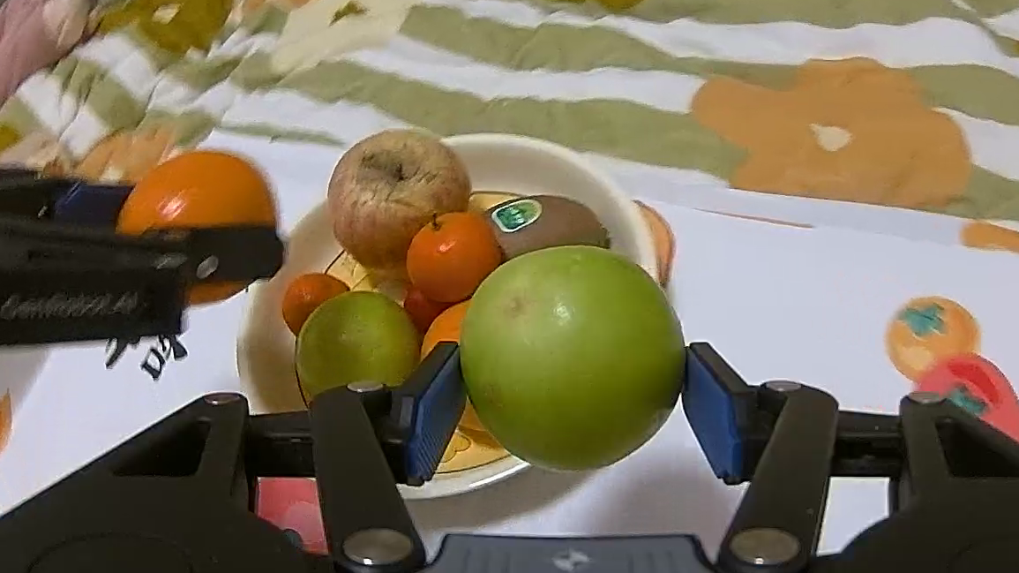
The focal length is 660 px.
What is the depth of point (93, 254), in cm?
12.3
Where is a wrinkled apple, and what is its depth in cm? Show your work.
Position in the image: (393, 180)
Edge pixels: (339, 242), (445, 144)
Apparent span = √((445 - 339)² + (242 - 144)²) = 144 px
True span ≈ 6.9 cm
Distance = focal length × true span / apparent span = 660 × 6.9 / 144 = 31.6 cm
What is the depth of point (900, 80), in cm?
62.4
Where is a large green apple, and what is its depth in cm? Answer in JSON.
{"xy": [569, 340], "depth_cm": 12.0}
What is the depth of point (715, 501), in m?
0.234
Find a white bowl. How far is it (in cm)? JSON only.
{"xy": [511, 164], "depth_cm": 34.9}
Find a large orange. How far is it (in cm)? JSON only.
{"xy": [197, 188], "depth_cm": 19.3}
